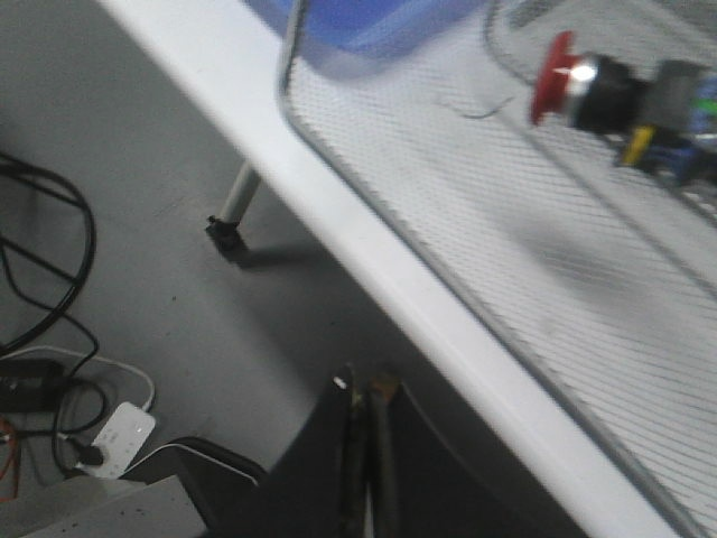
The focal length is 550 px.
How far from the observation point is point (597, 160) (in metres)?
0.320

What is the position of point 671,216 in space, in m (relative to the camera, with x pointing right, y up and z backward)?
(0.172, 0.021, -0.302)

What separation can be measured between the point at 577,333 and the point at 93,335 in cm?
100.0

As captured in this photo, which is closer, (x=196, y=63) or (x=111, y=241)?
(x=196, y=63)

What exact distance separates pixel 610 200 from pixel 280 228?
0.883 metres

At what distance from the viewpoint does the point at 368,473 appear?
95mm

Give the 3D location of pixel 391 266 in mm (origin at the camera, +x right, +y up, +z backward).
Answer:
(20, -5, -298)

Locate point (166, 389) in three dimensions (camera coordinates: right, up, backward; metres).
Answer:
(-0.342, -0.242, -1.006)

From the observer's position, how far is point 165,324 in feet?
3.490

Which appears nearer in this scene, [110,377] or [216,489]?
[216,489]

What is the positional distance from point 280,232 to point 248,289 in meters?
0.138

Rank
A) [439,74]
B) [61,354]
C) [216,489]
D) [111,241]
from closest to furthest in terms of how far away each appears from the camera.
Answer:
[439,74]
[216,489]
[61,354]
[111,241]

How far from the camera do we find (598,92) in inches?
7.85

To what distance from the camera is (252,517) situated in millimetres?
65

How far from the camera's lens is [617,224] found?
0.302m

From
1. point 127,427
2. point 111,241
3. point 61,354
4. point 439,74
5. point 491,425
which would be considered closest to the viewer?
point 491,425

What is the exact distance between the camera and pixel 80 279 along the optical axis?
43.93 inches

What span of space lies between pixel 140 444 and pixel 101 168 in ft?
2.033

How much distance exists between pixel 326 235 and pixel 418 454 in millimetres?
237

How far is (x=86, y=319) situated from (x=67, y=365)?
0.301ft

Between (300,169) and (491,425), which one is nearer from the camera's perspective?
(491,425)

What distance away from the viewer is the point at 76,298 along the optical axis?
110.1cm

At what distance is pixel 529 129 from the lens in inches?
13.10
